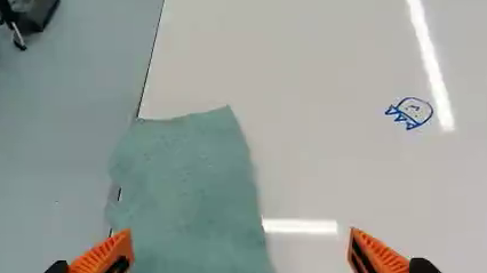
Do you know how wide the blue drawing is? No need to be exact.
Answer: Approximately 0.04 m
the depth at the bench? No need to be exact.
Answer: Approximately 0.37 m
distance camera the green towel
No need to be exact.
Answer: Approximately 0.25 m
